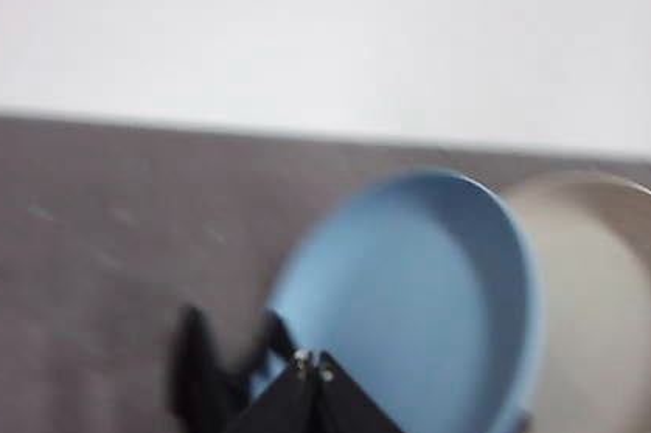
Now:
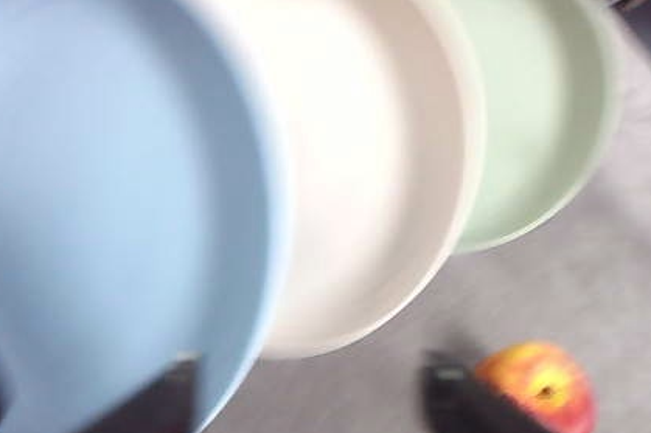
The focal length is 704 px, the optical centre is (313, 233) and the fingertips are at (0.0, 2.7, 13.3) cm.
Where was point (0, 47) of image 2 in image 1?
[358, 240]
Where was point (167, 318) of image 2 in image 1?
[445, 411]
